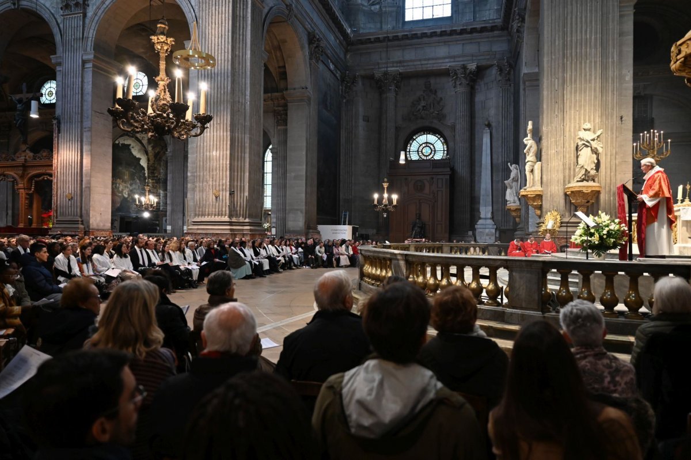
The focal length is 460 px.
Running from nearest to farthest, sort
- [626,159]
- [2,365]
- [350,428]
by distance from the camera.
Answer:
1. [350,428]
2. [2,365]
3. [626,159]

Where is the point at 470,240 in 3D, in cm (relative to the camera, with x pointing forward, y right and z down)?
(2589, 711, 62)

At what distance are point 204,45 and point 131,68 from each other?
788 cm

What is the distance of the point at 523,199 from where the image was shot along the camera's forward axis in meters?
18.8

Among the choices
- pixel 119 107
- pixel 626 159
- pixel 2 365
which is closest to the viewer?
pixel 2 365

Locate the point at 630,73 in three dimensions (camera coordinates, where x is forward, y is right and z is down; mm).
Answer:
(12539, 7834, -4293)

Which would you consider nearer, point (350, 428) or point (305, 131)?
point (350, 428)

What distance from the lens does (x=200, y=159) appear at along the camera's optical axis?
51.5ft

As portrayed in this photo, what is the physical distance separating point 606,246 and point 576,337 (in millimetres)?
5779

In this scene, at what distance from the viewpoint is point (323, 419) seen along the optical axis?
5.53ft

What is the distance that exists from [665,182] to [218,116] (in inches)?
506

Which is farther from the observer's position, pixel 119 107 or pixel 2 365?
pixel 119 107

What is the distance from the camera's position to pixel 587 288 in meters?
4.85

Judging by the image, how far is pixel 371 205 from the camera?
90.7 ft

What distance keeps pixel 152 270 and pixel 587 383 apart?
360 centimetres

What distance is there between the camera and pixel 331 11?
80.1 feet

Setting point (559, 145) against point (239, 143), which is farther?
point (239, 143)

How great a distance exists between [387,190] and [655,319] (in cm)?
2500

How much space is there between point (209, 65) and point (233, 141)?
177 inches

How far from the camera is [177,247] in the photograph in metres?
12.7

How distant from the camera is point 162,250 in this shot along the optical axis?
41.3ft

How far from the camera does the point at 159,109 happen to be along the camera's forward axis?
9719 millimetres

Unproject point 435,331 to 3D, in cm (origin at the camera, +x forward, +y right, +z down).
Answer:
(527, 104, 118)
